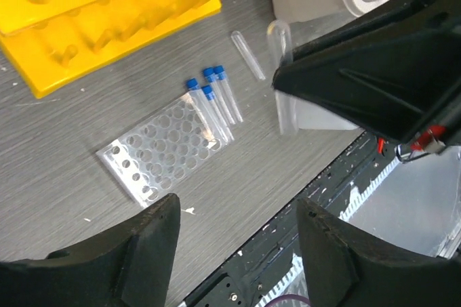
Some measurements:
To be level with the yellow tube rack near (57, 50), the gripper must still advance 0.175 m.
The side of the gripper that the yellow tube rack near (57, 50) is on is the left.
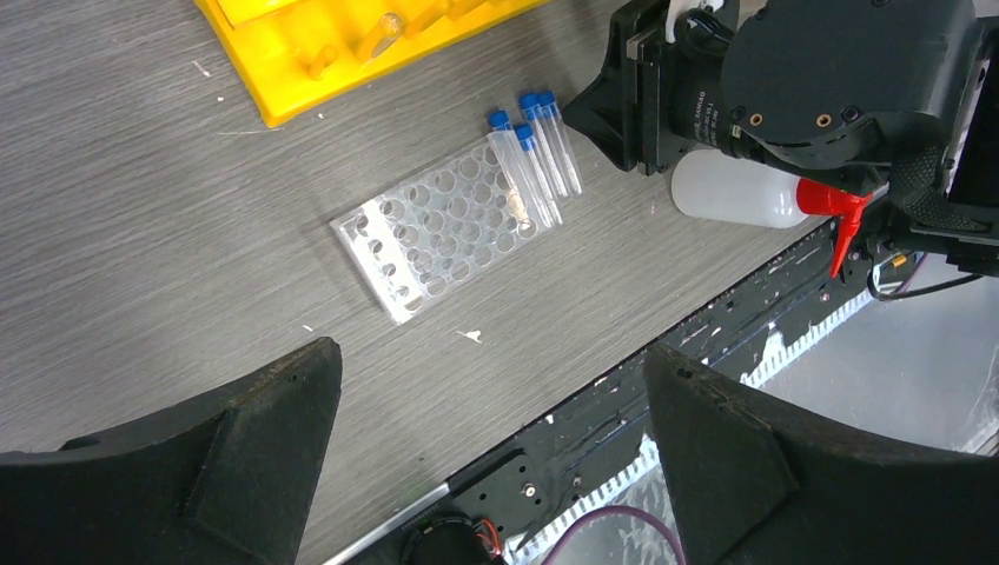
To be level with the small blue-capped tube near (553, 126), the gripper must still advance 0.254 m.
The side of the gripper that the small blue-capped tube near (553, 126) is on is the right.
